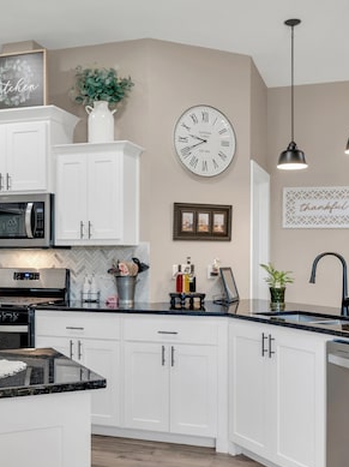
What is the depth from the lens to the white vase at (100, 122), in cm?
441.0
